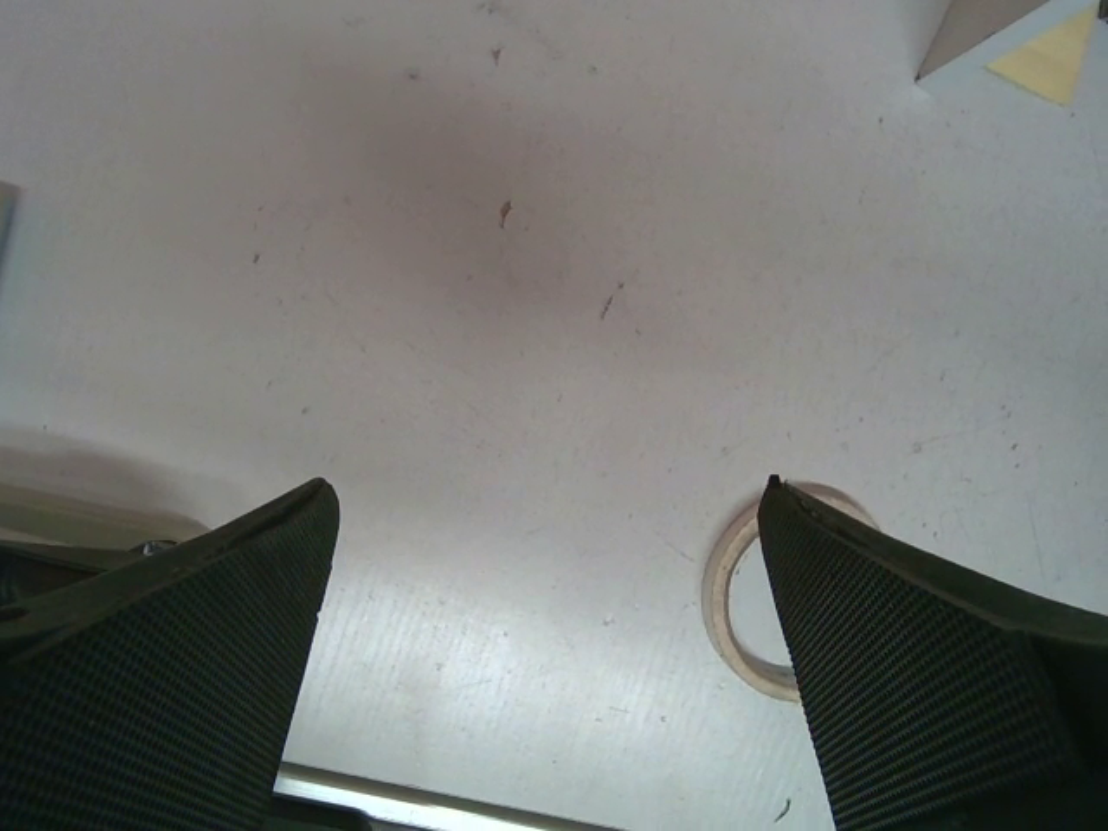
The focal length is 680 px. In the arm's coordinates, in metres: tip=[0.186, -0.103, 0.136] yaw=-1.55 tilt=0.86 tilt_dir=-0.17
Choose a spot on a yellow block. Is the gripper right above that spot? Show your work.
Yellow block: pixel (1044, 64)
Spot straight below the gripper: (478, 447)
Error right in the picture ≈ 0.268 m
Error up in the picture ≈ 0.178 m
Picture right, in the arm's axes = (cos(yaw), sin(yaw)) = (cos(-1.55), sin(-1.55)) = (0.021, -1.000)
Picture up, in the arm's axes = (-sin(yaw), cos(yaw)) = (1.000, 0.021)
Move = error right × picture right + error up × picture up = 0.268 × (0.021, -1.000) + 0.178 × (1.000, 0.021) = (0.184, -0.264) m
Target = tip + move = (0.186, -0.103) + (0.184, -0.264) = (0.370, -0.367) m
Distance to move = √(0.184² + (-0.264)²) = 0.322 m
Lined up (within 0.02 m)? 0.322 ≥ 0.02, so no
